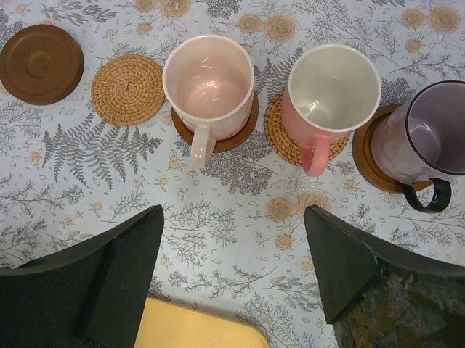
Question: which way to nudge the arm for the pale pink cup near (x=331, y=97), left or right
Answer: Right.

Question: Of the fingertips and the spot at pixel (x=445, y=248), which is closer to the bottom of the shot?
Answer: The spot at pixel (x=445, y=248).

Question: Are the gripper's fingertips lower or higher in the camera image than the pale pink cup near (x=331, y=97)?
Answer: Lower.

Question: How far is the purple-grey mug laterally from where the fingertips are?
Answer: Right by 15.8 cm.

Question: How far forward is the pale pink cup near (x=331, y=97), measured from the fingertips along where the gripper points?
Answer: About 19.8 cm.

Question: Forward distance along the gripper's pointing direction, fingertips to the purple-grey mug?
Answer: About 10.2 cm.

